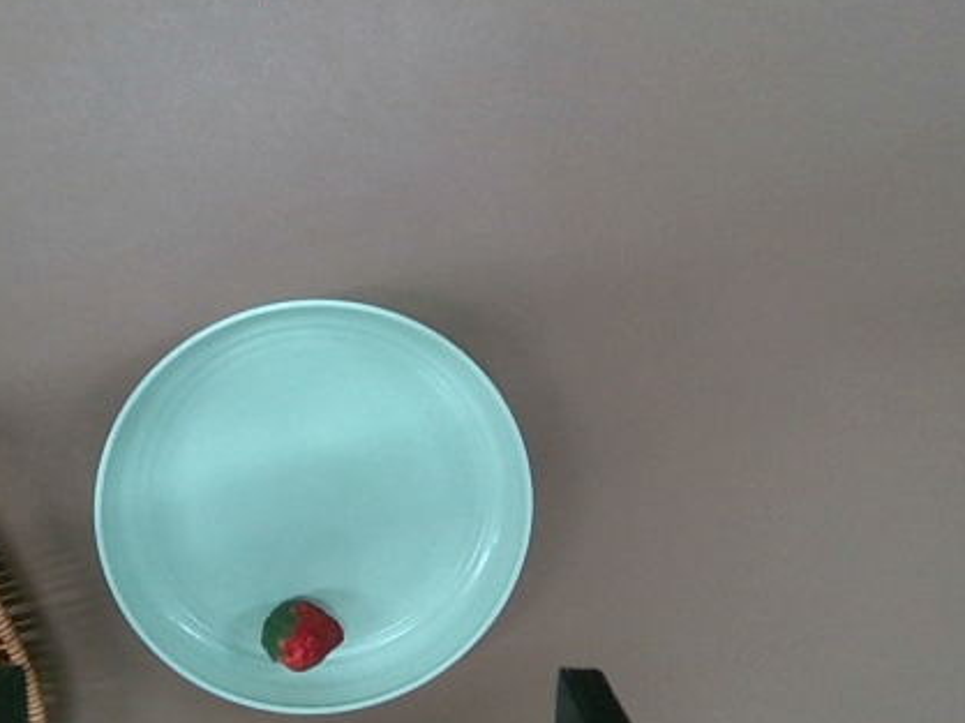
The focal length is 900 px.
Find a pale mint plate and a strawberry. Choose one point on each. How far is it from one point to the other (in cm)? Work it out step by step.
Pale mint plate: pixel (315, 449), depth ~ 42.0 cm
Strawberry: pixel (301, 634), depth ~ 40.9 cm
Offset in the image plane ~ 8.4 cm
Depth offset = 42.0 - 40.9 = 1.1 cm
Distance = sqrt(offset in the image plane**2 + depth offset**2) = sqrt(8.4**2 + 1.1**2) = 8.5 cm
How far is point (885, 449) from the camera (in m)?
0.449
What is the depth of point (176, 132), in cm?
39.3
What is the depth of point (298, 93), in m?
0.394
